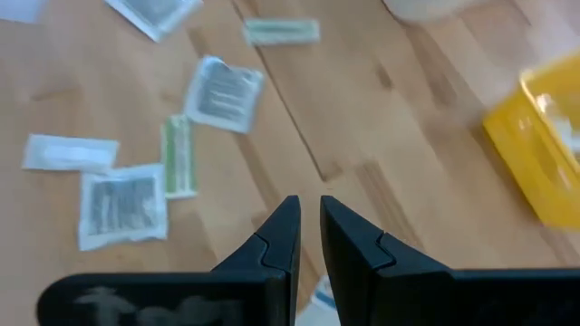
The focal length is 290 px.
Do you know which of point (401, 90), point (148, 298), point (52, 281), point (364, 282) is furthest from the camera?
point (401, 90)

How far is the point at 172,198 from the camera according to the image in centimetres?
20.1

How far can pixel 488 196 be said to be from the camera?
216mm

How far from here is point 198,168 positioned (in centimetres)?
20.7

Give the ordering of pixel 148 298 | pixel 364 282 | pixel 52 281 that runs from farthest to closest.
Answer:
pixel 52 281 > pixel 364 282 > pixel 148 298

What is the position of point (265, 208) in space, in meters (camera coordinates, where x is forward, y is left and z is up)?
(0.203, 0.016, -0.033)

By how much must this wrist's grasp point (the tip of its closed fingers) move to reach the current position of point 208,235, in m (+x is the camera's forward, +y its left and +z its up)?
(0.087, 0.063, -0.031)

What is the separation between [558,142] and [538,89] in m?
0.06

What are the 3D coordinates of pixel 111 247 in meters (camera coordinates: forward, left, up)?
(0.190, 0.115, -0.056)

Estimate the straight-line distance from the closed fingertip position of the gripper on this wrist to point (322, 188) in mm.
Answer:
101

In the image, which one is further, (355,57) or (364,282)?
(355,57)

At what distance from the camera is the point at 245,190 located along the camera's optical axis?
205 mm

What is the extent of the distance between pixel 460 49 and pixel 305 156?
16.3 cm

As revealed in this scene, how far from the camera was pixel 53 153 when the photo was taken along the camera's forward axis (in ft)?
0.66

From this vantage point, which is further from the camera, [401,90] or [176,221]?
[401,90]

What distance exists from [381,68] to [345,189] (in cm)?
10.4

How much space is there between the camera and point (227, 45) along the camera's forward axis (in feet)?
0.76

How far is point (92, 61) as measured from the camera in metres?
0.22

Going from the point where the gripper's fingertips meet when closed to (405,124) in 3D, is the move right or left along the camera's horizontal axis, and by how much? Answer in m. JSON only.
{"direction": "right", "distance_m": 0.079}

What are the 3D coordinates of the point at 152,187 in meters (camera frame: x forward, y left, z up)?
(0.201, 0.092, -0.018)

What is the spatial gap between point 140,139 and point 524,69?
0.31 metres

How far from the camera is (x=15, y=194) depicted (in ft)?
0.64

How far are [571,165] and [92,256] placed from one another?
0.29 m

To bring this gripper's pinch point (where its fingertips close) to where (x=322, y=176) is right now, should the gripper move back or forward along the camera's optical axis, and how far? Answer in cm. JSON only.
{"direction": "forward", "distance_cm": 10.2}

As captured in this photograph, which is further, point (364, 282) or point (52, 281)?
point (52, 281)

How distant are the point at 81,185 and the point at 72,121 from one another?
0.156ft

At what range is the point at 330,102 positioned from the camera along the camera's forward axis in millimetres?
226
